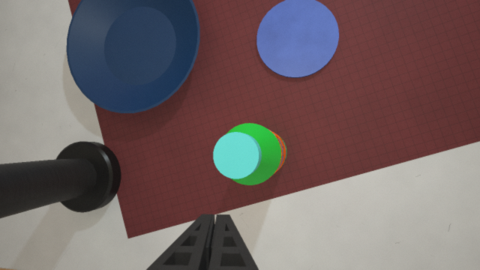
the bottle distance along gripper axis (m) = 0.077
end-effector offset to the plate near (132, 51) (m; use signs: + is right and down and forward) = -0.135, -0.067, 0.295
the bottle sideways distance from gripper (m; count right as positive) = 0.013
end effector lateral offset to the coaster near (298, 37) (m; positive means right) = 0.072
forward gap from the jaw tips along the tool axis to the coaster (m) = 0.257
